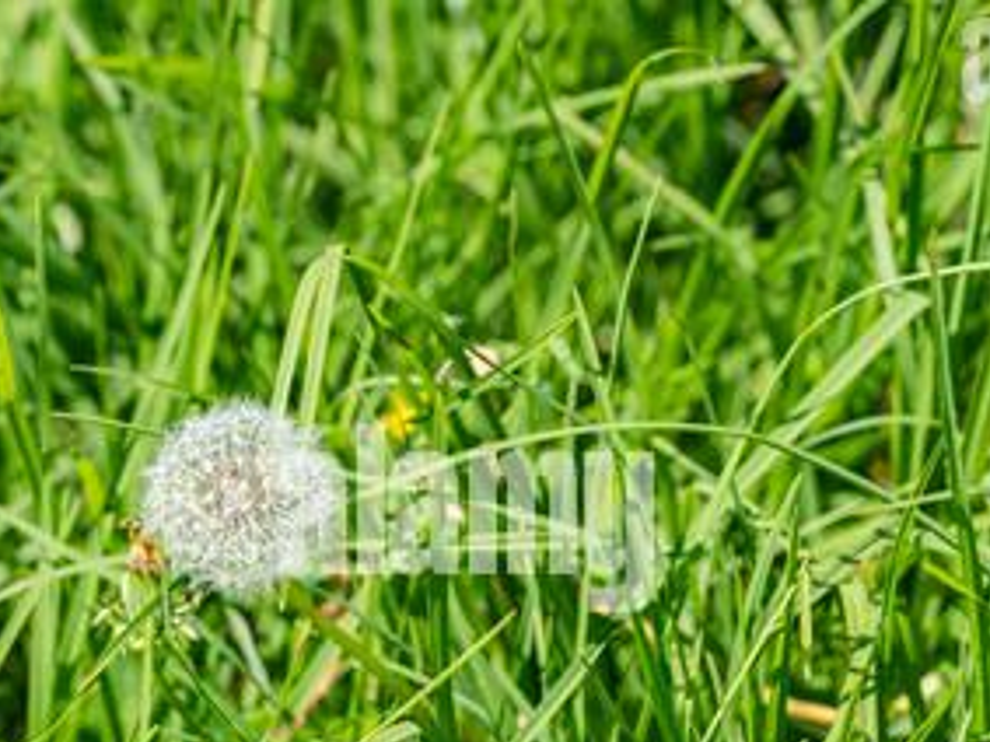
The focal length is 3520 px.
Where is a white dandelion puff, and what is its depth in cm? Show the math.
Location: (243, 498)
Endpoints: (145, 495), (341, 505)
Span in pixels = √((341 - 145)² + (505 - 495)²) = 196 px
Physical span ≈ 4.4 cm
Distance = focal length · physical span / span in pixels = 3520 · 4.4 / 196 = 79.0 cm
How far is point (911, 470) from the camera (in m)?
0.87
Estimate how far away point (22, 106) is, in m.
0.97
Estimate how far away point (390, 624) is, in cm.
84.0
